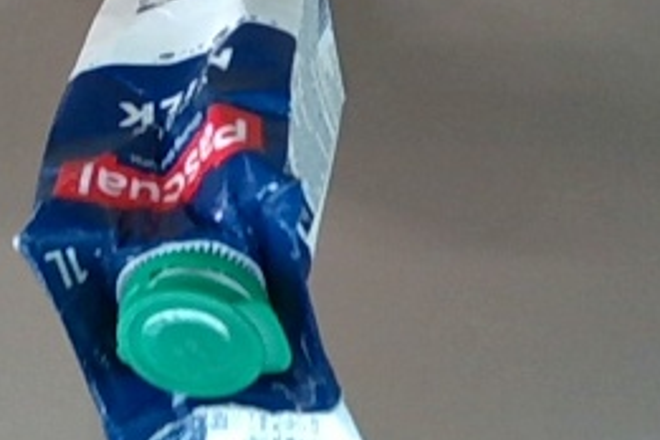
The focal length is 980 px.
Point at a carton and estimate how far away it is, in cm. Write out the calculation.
Location: (206, 249)
Edge pixels: (18, 241), (319, 221)
Size in pixels = sqrt((319 - 18)^2 + (241 - 221)^2) = 302 px
Actual size: about 6.1 cm
Distance = focal length * actual size / size in pixels = 980 * 6.1 / 302 = 19.8 cm
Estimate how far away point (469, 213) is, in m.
0.405
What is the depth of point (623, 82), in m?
0.378
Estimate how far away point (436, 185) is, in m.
0.399
